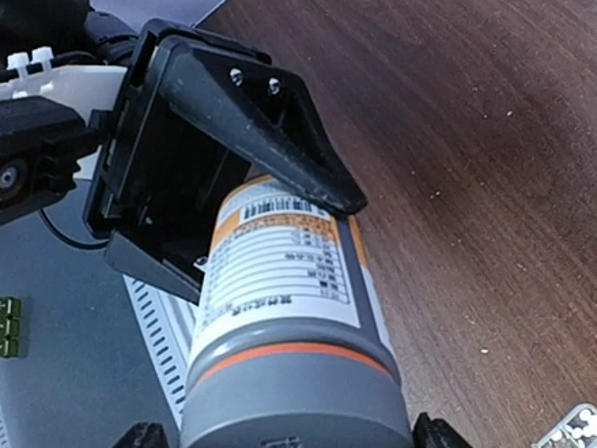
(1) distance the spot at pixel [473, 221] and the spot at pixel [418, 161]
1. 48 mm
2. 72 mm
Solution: 2
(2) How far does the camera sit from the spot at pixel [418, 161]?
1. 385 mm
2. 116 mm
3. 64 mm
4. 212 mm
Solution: 1
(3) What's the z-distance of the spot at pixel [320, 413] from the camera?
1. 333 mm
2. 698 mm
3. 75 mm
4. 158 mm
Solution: 3
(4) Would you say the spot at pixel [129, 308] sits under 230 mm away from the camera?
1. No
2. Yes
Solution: 1
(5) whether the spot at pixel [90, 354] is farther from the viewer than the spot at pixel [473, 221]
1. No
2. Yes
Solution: 2
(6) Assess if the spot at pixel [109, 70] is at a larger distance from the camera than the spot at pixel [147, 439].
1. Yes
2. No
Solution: 1
